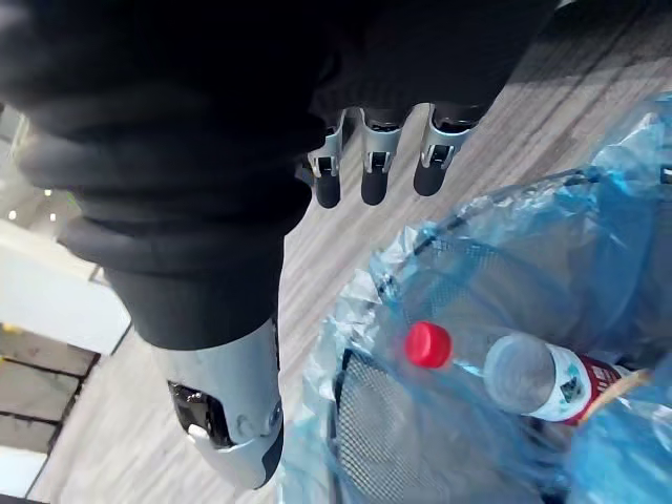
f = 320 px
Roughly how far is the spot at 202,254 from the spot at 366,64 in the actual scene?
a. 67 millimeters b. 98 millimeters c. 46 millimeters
c
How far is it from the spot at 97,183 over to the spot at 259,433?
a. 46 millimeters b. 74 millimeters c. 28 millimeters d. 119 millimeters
b
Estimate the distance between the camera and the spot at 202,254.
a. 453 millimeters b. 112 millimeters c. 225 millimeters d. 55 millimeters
d
